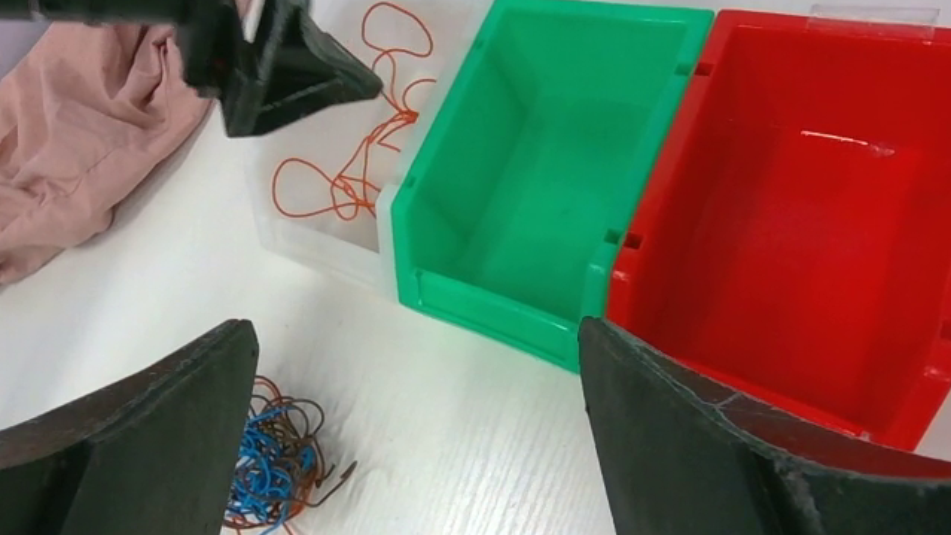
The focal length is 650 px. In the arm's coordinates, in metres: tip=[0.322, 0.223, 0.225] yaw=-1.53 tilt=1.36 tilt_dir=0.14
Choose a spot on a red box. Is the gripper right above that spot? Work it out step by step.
Red box: pixel (796, 276)
Where the gripper would land: (596, 458)
Gap right in the image ≈ 0.107 m
Gap up in the image ≈ 0.080 m
Image right, in the arm's axes = (cos(yaw), sin(yaw)) = (cos(-1.53), sin(-1.53)) = (0.041, -0.999)
Image up, in the arm's axes = (-sin(yaw), cos(yaw)) = (0.999, 0.041)
Move = gap right × image right + gap up × image up = 0.107 × (0.041, -0.999) + 0.080 × (0.999, 0.041) = (0.084, -0.104) m
Goal = tip + move = (0.322, 0.223) + (0.084, -0.104) = (0.406, 0.119) m
Distance to move = √(0.084² + (-0.104)²) = 0.134 m
Lined up (within 0.02 m)? 0.134 ≥ 0.02, so no
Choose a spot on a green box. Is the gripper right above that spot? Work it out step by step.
Green box: pixel (530, 172)
Where the gripper would land: (596, 458)
Gap right in the image ≈ -0.020 m
Gap up in the image ≈ 0.174 m
Image right, in the arm's axes = (cos(yaw), sin(yaw)) = (cos(-1.53), sin(-1.53)) = (0.041, -0.999)
Image up, in the arm's axes = (-sin(yaw), cos(yaw)) = (0.999, 0.041)
Move = gap right × image right + gap up × image up = -0.020 × (0.041, -0.999) + 0.174 × (0.999, 0.041) = (0.173, 0.027) m
Goal = tip + move = (0.322, 0.223) + (0.173, 0.027) = (0.495, 0.250) m
Distance to move = √(0.173² + 0.027²) = 0.175 m
Lined up (within 0.02 m)? 0.175 ≥ 0.02, so no
